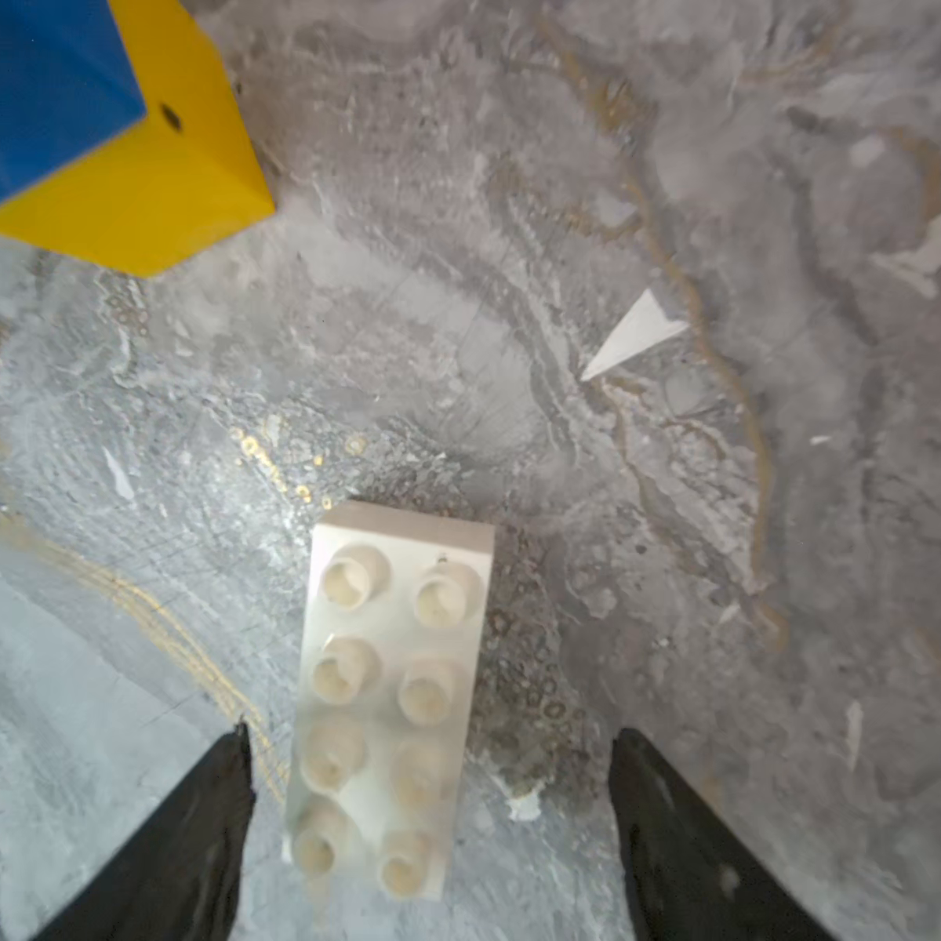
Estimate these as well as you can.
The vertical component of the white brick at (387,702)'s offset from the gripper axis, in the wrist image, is 0.4 in up.
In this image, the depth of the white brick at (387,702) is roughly 3.7 in.
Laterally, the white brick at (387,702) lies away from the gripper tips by 0.3 in left.
